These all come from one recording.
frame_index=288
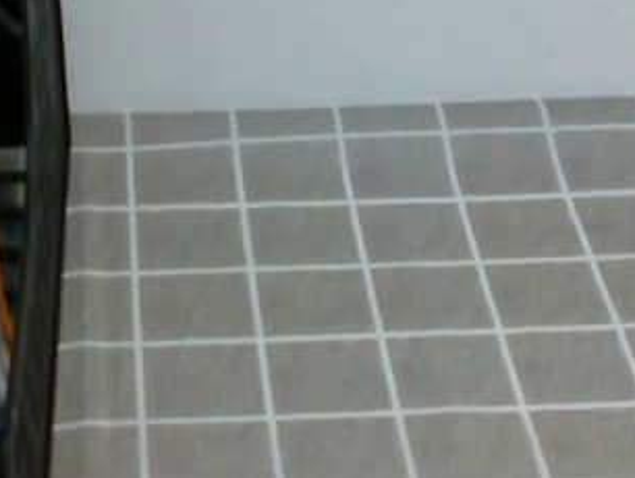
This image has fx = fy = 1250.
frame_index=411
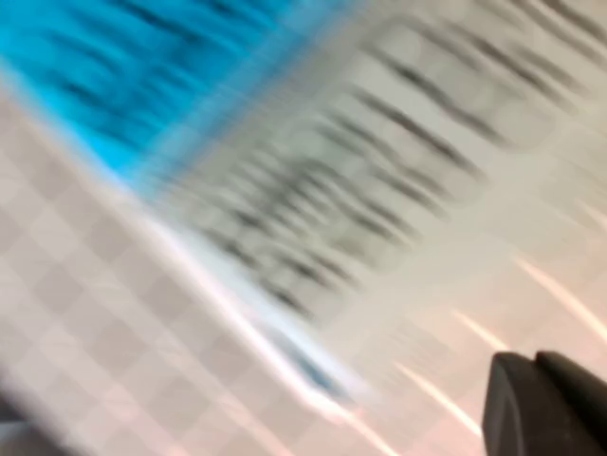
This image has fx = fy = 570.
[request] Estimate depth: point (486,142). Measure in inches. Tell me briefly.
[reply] The distance from the camera to point (486,142) is 7.6 inches.
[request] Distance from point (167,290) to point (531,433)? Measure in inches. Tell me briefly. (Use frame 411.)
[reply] Between point (531,433) and point (167,290), the distance is 9.3 inches.
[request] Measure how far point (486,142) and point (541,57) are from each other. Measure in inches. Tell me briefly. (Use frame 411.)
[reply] The 3D distance between point (486,142) and point (541,57) comes to 1.2 inches.
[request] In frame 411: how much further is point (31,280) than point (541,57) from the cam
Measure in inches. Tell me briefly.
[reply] The difference in camera distance, point (31,280) minus point (541,57), is 4.5 inches.
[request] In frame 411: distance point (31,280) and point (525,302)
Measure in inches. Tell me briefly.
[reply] Measured point to point, point (31,280) and point (525,302) are 9.7 inches apart.
